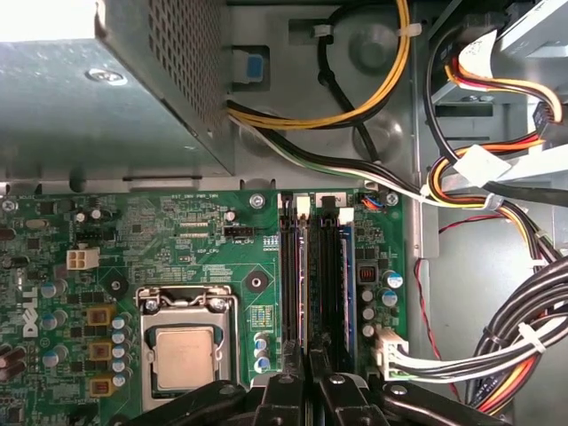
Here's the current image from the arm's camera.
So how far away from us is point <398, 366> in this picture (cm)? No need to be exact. 16 centimeters.
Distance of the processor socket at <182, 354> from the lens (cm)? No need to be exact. 18 centimeters.
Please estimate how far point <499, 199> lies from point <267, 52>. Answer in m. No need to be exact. 0.14 meters.
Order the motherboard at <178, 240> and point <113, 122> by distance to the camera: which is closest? Point <113, 122>.
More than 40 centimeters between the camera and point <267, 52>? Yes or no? No.
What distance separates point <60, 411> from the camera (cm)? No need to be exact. 18 centimeters.
